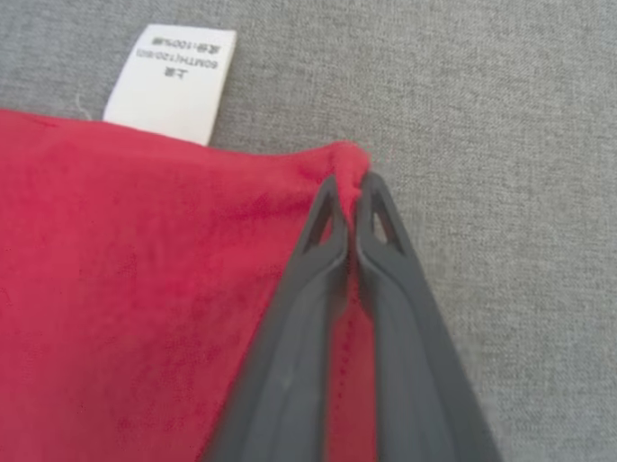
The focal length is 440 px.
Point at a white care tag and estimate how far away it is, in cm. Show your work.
Location: (169, 85)
Endpoints: (124, 64), (222, 89)
Apparent size = sqrt((222 - 124)^2 + (89 - 64)^2) = 101 px
True size ≈ 2.8 cm
Distance from the camera = focal length * true size / apparent size = 440 * 2.8 / 101 = 12.2 cm
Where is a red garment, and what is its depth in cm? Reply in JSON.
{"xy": [40, 256], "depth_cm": 10.7}
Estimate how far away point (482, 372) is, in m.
0.122
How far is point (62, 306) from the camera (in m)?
0.106
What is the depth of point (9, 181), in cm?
11.0
